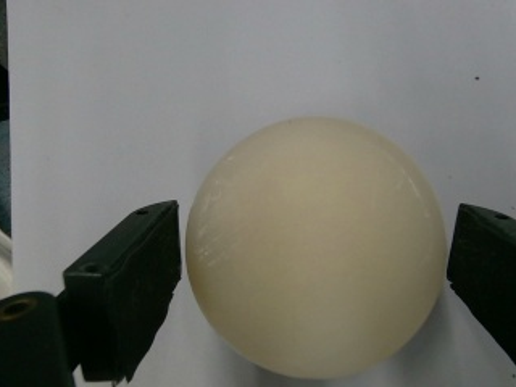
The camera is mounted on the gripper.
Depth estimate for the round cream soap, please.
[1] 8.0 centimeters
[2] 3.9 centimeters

[1]

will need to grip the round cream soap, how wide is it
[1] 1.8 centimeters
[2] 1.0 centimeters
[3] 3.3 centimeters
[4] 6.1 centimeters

[4]

